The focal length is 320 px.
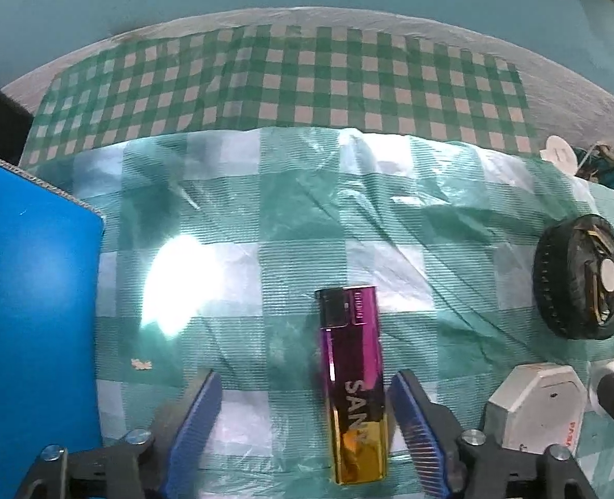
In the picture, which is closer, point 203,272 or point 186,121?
point 203,272

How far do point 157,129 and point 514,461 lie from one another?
0.645 m

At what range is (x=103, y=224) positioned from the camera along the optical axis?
128 millimetres

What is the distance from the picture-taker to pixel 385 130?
510 mm

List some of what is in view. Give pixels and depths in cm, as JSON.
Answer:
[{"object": "metallic pink-to-gold lighter", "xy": [353, 387], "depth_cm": 10.5}]

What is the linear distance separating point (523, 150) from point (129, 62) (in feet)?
2.745

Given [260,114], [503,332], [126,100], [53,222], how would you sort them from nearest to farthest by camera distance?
1. [53,222]
2. [503,332]
3. [260,114]
4. [126,100]

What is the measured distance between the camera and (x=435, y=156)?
131 mm

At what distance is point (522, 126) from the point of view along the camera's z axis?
49.0cm

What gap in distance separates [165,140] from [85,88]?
706mm

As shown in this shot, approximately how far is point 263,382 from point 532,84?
871 millimetres

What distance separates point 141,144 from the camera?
5.32 inches

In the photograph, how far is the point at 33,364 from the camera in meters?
0.076

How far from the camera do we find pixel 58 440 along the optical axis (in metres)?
0.079

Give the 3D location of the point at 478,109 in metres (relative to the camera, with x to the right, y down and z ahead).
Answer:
(0.328, -0.282, 0.510)

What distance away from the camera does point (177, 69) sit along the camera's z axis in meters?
0.543

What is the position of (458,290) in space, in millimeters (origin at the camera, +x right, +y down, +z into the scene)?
(63, 15, 121)

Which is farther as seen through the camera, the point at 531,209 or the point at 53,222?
the point at 531,209
